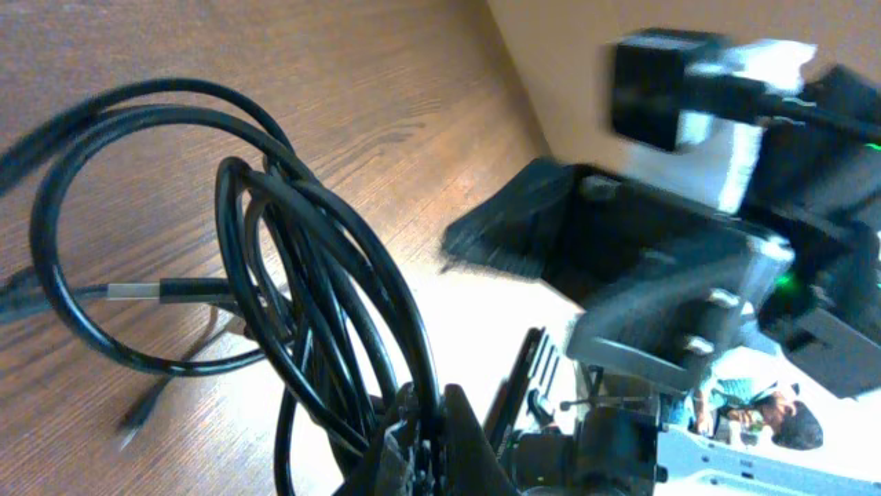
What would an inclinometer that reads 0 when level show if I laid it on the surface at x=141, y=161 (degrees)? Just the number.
0

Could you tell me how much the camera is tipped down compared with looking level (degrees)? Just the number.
35

